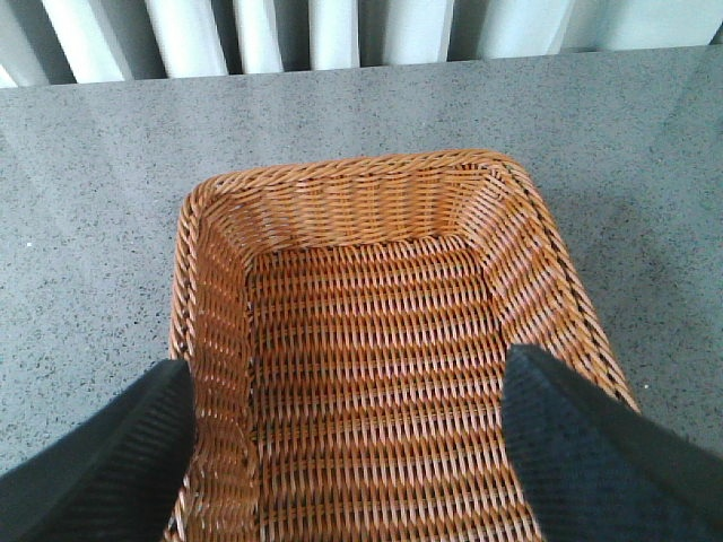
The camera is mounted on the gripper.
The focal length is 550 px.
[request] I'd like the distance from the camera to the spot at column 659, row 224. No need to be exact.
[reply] ~46 centimeters
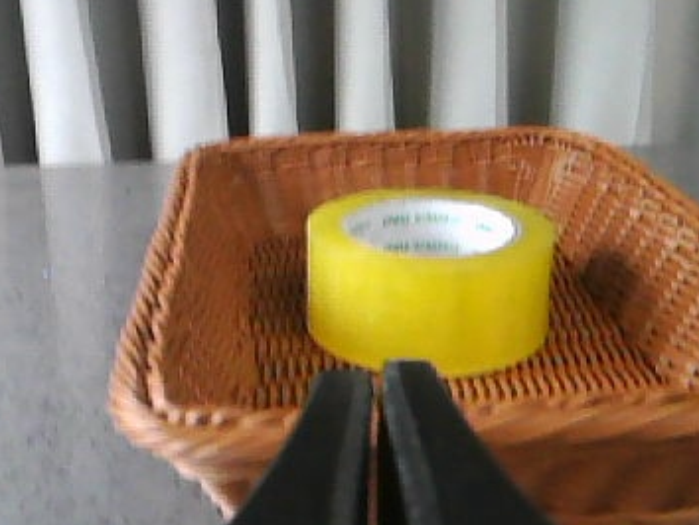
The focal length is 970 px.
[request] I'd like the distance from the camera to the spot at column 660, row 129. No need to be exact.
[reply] ~82 centimeters
